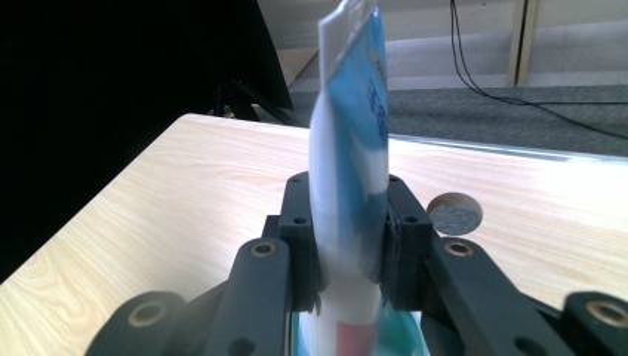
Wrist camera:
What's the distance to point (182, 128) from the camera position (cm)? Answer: ~61.4 cm
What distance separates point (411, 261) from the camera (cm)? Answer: ~7.9 cm
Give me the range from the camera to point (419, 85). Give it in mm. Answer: ~1553 mm
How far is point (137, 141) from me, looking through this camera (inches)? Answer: ~46.3 in
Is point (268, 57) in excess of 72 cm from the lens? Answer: yes
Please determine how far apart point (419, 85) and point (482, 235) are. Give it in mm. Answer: ~1413 mm
